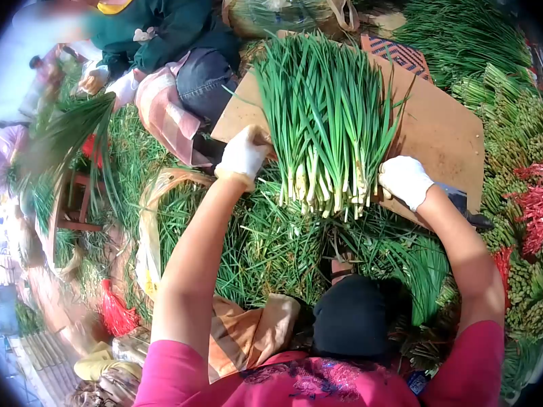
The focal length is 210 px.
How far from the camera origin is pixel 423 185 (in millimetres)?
261

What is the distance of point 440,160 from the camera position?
1.172ft

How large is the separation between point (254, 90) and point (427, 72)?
64.9 centimetres

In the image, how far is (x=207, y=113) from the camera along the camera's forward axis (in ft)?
1.458

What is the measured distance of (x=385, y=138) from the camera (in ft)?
1.182

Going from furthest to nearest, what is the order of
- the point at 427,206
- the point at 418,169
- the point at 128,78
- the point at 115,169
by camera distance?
1. the point at 115,169
2. the point at 128,78
3. the point at 418,169
4. the point at 427,206

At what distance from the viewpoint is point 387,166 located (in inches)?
12.75

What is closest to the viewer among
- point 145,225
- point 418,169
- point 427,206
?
point 427,206

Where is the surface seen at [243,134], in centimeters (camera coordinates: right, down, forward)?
(-5.0, -12.1, 35.0)

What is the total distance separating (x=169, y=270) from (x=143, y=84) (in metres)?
0.474

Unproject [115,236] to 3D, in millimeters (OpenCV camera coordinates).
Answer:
(-897, 190, 945)

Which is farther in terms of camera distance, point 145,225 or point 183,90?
point 145,225

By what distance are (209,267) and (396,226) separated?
1.899 ft

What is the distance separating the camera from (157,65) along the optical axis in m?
0.406

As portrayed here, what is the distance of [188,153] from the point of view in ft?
1.846

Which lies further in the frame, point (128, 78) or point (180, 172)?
point (180, 172)

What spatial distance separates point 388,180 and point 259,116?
297mm

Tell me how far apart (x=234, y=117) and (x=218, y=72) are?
0.160 meters

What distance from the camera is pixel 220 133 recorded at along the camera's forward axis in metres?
0.439

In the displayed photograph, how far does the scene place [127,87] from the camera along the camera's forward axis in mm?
403

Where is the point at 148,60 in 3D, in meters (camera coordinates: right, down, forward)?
(-0.323, -0.374, 0.378)

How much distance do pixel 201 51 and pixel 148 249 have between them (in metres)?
0.718
